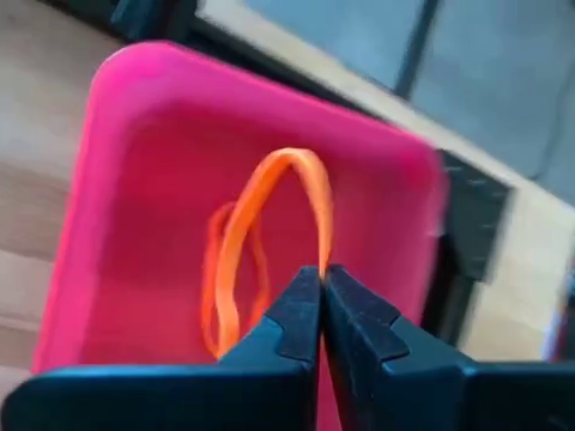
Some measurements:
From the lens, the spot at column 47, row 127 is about 154 mm away.
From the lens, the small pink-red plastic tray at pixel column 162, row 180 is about 170 mm away.
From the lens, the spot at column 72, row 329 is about 156 mm away.
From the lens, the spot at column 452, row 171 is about 213 mm away.
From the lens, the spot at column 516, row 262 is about 268 mm away.
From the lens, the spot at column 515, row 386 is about 34 mm away.
